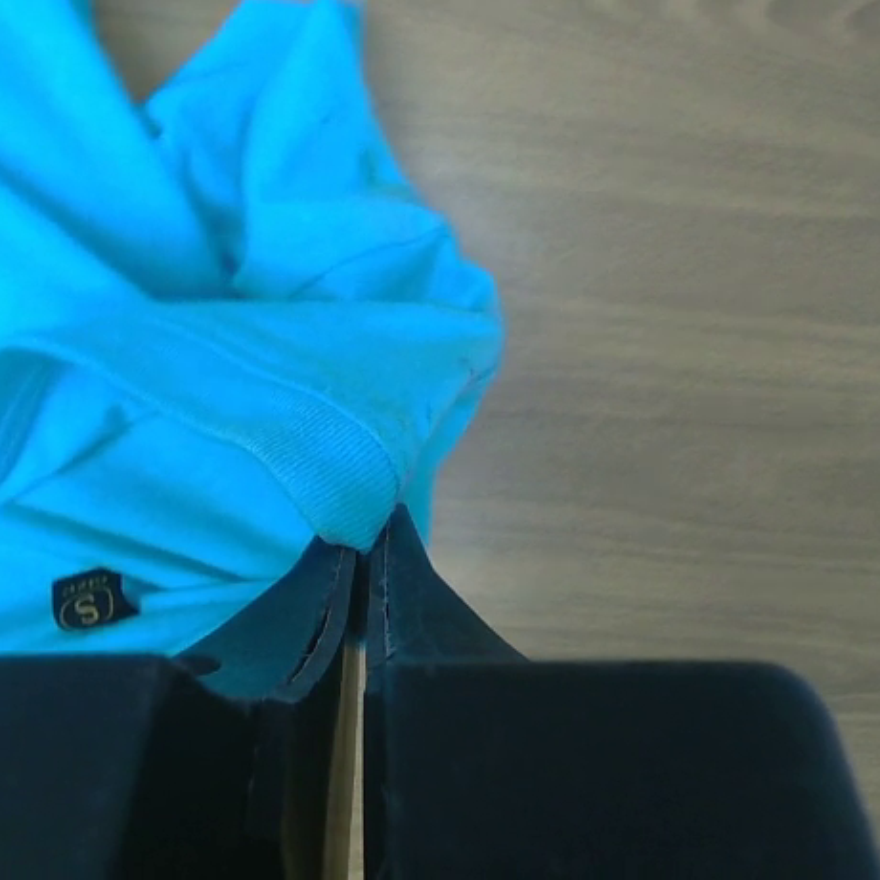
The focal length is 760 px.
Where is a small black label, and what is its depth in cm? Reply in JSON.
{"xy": [90, 601], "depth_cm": 18.2}
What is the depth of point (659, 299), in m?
0.234
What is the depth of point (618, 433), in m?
0.241
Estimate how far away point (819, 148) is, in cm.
23.0
